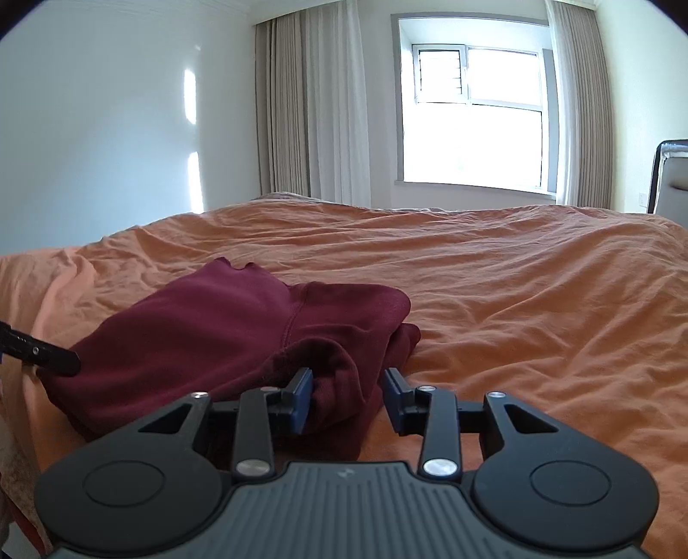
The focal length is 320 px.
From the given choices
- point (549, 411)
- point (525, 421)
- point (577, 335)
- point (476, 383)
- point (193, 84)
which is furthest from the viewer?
point (193, 84)

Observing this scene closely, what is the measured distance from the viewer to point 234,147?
8.512 ft

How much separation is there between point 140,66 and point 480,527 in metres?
2.624

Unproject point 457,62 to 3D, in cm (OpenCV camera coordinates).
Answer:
(121.4, -256.7, 263.5)

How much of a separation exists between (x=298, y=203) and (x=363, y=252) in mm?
379

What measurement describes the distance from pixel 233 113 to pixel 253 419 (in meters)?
3.147

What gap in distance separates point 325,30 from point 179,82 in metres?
1.487

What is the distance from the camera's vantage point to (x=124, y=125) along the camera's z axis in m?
1.509

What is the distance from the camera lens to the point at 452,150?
2966mm

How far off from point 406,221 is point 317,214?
231mm

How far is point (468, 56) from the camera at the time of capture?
2.545 m

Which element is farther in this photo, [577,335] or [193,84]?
[193,84]

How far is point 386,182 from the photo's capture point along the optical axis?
109.45 inches

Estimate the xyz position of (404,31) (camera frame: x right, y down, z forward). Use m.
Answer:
(0.578, -2.674, 2.328)

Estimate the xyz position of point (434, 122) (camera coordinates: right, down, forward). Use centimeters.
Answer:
(93.0, -185.3, 293.1)

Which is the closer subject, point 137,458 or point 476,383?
point 137,458

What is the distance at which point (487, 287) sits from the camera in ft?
1.255

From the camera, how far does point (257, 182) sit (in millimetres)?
3017

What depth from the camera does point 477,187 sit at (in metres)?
2.530

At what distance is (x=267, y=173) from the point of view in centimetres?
301.5

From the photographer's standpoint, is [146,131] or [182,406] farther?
[146,131]

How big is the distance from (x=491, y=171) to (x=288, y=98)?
2.190 m

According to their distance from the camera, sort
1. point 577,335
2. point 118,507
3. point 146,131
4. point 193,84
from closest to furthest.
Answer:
point 118,507, point 577,335, point 146,131, point 193,84
